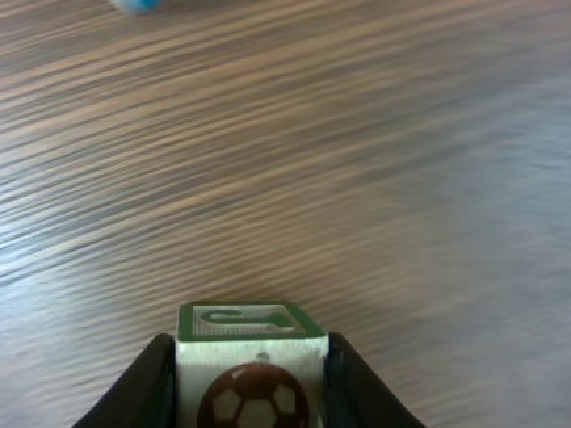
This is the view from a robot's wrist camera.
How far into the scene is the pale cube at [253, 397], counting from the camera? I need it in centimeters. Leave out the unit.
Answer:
7.6
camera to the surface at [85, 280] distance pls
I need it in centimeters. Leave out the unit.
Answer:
10.4
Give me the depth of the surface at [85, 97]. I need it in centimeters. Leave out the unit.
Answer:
10.3
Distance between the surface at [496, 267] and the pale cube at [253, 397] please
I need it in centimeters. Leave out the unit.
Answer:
7.8
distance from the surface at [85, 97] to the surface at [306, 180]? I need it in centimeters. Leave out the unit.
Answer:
6.0
